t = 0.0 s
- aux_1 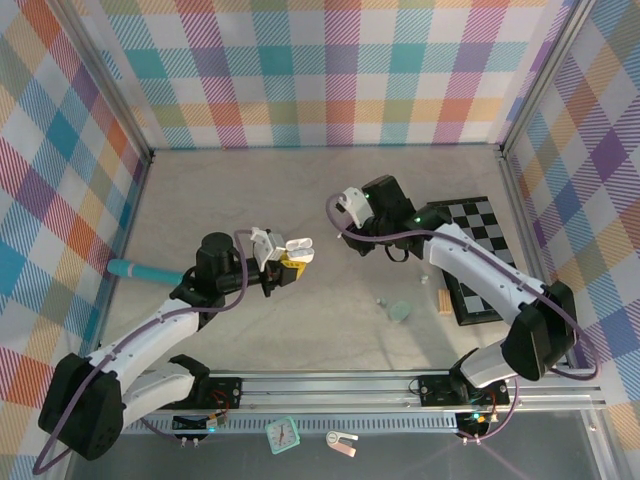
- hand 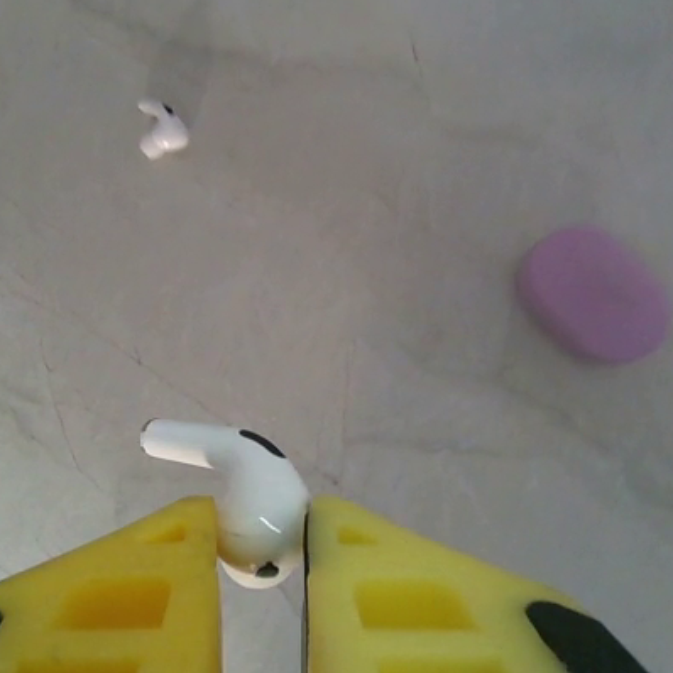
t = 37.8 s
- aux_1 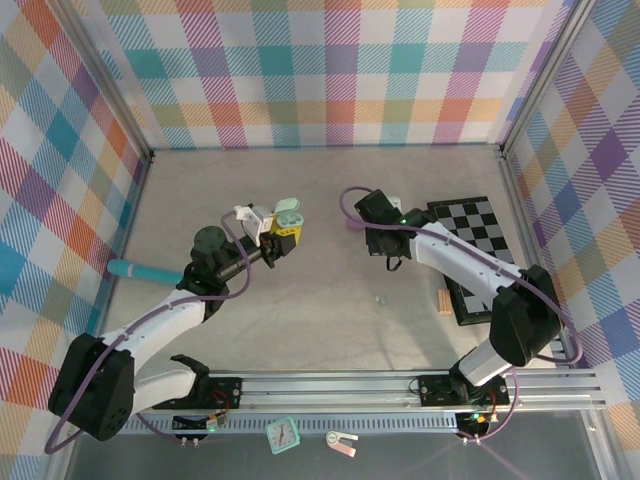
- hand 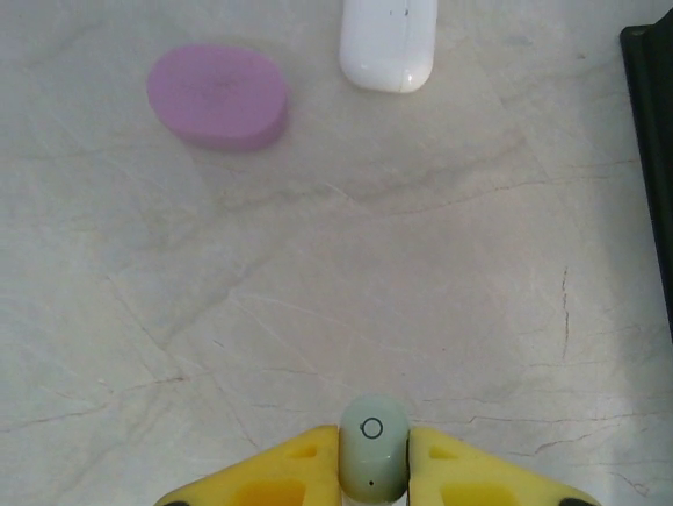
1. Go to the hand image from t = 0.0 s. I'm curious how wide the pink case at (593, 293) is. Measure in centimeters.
Close to 5.8 cm.
